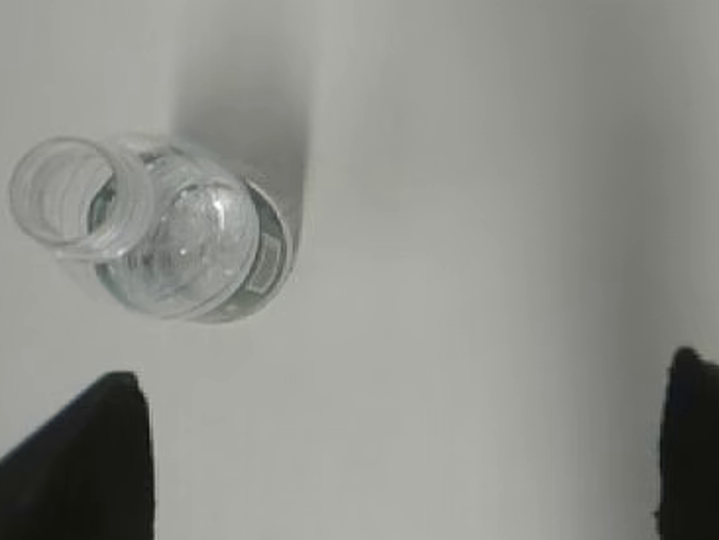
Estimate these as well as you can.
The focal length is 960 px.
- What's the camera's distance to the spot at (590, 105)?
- 42.1 cm
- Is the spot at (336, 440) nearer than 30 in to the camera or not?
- yes
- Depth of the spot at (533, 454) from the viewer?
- 41.3 cm
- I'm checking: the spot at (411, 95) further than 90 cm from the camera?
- no
